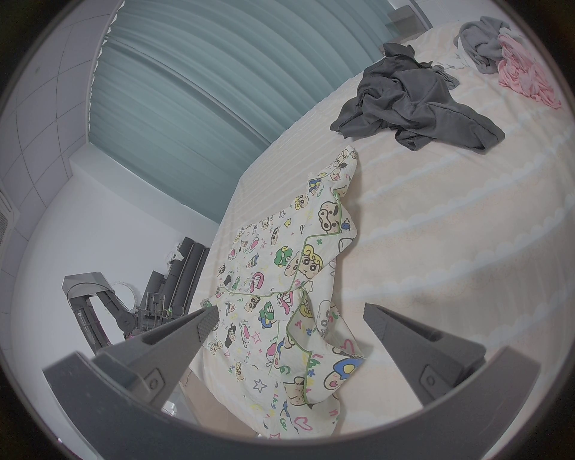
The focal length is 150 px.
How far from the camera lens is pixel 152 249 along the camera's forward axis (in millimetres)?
1802

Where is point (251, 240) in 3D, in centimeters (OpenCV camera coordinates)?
(-11.9, 3.3, 50.1)

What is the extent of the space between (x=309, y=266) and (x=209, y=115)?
167.6 cm

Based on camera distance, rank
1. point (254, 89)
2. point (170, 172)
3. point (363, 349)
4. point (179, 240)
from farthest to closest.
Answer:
point (179, 240), point (170, 172), point (254, 89), point (363, 349)

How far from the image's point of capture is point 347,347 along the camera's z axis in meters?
0.155

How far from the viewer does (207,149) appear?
1.463 metres

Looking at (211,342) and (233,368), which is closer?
(233,368)

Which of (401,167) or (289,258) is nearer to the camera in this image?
(401,167)

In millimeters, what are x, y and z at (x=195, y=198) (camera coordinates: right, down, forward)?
(-1364, -475, 2071)

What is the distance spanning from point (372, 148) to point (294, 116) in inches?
48.48

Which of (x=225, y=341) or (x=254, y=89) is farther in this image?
(x=254, y=89)

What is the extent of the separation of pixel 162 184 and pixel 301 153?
2.299 metres

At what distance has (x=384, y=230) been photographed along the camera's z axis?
198 mm

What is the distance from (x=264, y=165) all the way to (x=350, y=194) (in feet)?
2.580

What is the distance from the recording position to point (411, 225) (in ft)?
0.555

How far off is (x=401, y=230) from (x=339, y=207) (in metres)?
0.091

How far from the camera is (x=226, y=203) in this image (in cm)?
214.7

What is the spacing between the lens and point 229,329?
338mm

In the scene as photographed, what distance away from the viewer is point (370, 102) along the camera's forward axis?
0.727 ft

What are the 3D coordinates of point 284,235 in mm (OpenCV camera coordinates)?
(-6, 12, 368)

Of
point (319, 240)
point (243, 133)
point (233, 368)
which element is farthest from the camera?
point (243, 133)

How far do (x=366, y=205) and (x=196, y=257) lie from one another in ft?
7.874

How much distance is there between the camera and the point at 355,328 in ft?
0.535
